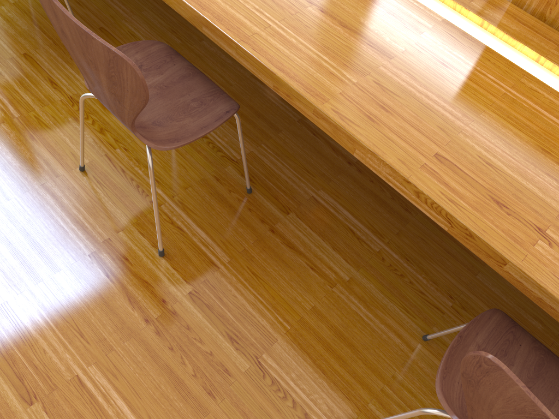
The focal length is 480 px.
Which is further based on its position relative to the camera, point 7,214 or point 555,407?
point 7,214

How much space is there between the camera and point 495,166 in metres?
1.00

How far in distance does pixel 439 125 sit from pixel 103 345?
3.28ft

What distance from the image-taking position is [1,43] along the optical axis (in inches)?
72.1

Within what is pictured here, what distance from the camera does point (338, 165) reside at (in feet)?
5.71

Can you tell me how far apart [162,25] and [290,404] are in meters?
1.58

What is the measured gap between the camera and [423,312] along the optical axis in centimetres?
146

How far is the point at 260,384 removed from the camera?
1.28 metres

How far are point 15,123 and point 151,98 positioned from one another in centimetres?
66

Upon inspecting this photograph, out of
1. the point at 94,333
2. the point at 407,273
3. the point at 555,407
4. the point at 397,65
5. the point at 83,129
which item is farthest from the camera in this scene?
the point at 407,273

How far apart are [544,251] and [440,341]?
0.61 m

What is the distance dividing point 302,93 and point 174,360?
77 centimetres

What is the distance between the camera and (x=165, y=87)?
131 cm

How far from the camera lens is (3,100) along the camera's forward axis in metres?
1.68

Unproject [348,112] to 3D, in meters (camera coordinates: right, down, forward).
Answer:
(0.15, -0.21, 1.03)

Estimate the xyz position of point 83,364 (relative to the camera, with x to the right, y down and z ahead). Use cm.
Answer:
(-50, 40, 124)

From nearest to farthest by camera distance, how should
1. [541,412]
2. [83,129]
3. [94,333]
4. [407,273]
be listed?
[541,412] → [94,333] → [83,129] → [407,273]

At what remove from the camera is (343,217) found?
1616 mm

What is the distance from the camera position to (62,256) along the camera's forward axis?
140 cm

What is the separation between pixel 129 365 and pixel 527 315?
119 cm

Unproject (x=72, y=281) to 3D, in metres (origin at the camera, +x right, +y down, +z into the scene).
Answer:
(-0.58, 0.20, 1.36)

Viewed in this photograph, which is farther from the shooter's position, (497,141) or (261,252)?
(261,252)

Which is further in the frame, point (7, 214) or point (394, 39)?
point (7, 214)
